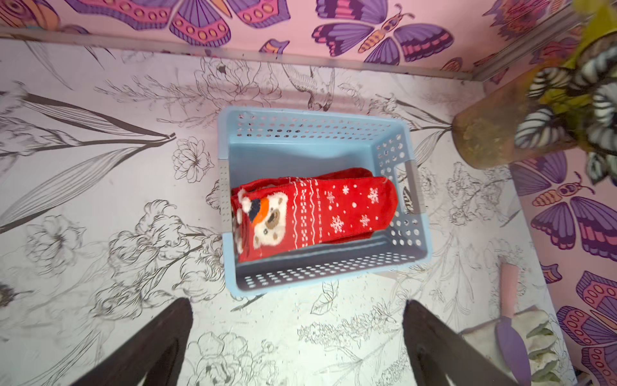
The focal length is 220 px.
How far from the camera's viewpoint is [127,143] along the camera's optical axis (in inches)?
11.72

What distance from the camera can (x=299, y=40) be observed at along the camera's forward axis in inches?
15.96

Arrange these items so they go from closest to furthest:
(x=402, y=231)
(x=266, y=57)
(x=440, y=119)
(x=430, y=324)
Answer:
(x=430, y=324), (x=402, y=231), (x=266, y=57), (x=440, y=119)

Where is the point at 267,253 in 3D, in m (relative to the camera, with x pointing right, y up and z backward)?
(-0.035, -0.071, -0.253)

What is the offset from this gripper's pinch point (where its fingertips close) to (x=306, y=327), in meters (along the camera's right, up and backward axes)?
(0.013, -0.144, -0.228)

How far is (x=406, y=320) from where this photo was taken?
92 mm

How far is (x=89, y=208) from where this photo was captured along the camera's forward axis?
27.0cm

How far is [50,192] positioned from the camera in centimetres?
26.1

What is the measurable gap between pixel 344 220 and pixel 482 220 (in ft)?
1.292

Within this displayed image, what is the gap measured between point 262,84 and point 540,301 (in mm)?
756

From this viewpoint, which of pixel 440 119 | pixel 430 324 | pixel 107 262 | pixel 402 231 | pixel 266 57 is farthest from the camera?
pixel 440 119

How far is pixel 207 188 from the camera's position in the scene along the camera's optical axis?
0.319 metres

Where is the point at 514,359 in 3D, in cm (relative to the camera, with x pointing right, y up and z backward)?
(41.1, -30.1, -40.9)

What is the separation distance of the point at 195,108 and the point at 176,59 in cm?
8.1

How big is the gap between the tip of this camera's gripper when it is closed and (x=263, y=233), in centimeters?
15.3

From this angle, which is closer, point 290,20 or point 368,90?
point 290,20

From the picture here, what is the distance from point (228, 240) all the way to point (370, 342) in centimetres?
28.7

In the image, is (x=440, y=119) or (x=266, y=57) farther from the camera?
(x=440, y=119)

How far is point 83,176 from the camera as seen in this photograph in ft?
0.902

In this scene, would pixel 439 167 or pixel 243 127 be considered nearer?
pixel 243 127

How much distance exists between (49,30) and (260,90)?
0.303 metres

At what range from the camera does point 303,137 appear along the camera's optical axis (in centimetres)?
35.8

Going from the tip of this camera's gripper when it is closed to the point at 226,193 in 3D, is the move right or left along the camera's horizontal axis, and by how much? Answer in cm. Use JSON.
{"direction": "left", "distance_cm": 8.2}

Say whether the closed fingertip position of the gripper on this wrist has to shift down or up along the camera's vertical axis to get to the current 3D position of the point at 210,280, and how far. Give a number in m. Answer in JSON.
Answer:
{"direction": "down", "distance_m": 0.066}

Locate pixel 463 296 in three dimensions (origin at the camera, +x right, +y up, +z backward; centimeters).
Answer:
(33.1, -20.1, -43.1)

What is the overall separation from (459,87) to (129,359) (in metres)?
0.745

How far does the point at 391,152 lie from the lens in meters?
0.374
